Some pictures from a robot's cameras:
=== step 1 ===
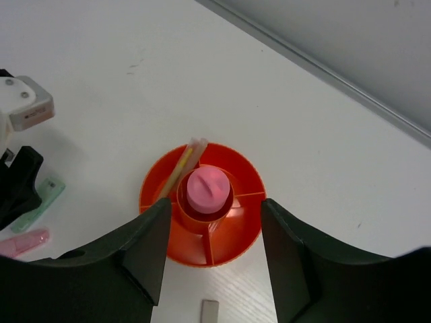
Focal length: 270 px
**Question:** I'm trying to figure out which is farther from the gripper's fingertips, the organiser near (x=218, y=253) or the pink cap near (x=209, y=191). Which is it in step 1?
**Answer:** the organiser

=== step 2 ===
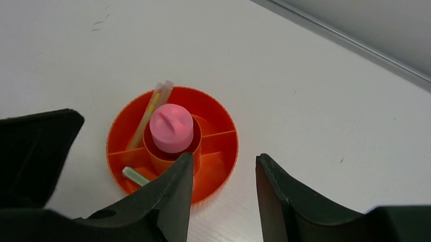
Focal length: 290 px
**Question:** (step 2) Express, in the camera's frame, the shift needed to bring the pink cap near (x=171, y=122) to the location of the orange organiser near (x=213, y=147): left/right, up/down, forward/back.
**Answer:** 0.033 m to the right, 0.034 m down, 0.100 m forward

